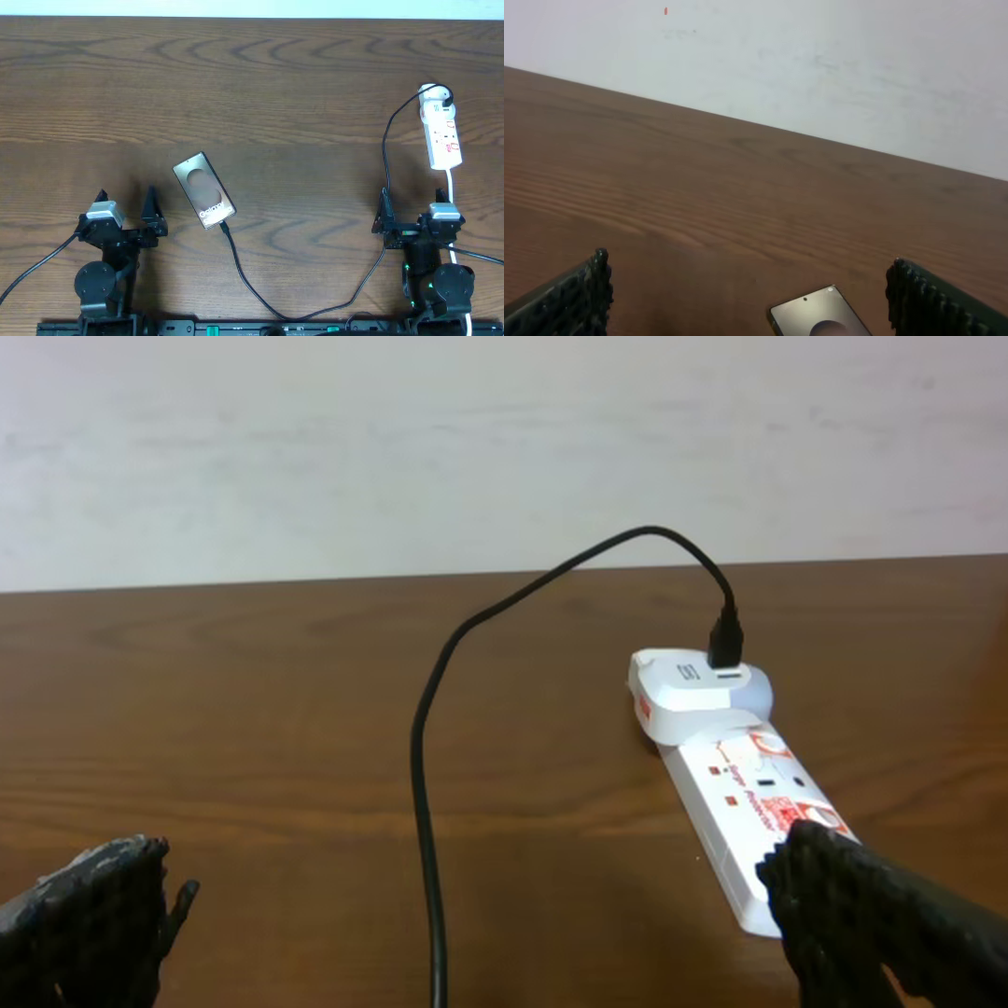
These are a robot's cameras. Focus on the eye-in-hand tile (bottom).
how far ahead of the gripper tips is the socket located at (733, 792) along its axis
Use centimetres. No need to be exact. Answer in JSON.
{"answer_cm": 18}
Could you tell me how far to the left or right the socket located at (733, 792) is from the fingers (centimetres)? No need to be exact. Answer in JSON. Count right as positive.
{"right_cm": 14}
